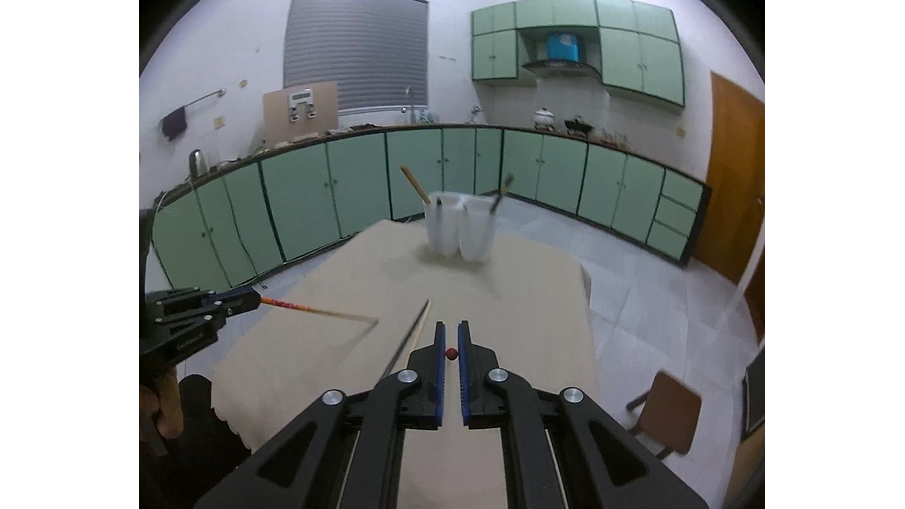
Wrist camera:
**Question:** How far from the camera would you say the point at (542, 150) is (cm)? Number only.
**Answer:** 211

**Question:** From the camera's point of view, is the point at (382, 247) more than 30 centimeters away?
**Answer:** yes

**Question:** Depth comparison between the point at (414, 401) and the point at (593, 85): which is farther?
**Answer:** point at (593, 85)

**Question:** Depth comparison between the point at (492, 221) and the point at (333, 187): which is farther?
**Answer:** point at (333, 187)

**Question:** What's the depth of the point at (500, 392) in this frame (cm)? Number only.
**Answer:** 7

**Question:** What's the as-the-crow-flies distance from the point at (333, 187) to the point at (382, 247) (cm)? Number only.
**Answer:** 112

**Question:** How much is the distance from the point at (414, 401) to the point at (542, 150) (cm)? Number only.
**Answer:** 247

